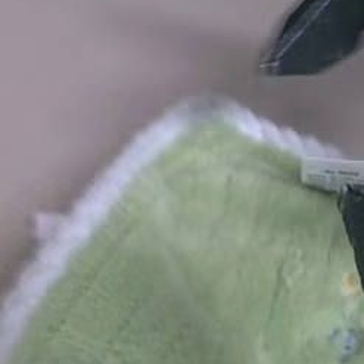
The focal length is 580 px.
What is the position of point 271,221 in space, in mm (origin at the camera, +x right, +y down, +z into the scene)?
(31, 14, 211)

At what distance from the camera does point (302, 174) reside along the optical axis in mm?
233

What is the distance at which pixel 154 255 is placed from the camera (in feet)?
0.62

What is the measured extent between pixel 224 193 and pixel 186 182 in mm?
14

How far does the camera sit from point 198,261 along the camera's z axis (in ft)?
0.63

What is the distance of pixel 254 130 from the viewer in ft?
0.80

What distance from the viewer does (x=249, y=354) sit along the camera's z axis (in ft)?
0.57

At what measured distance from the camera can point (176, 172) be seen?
0.22 metres

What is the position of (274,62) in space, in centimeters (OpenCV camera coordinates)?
(3.0, -3.9, 19.6)

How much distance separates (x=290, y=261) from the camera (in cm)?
20.1

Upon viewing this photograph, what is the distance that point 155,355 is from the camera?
165mm

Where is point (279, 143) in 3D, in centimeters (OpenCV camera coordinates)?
(3.8, -1.6, 24.1)

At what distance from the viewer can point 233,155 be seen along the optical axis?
0.23 m
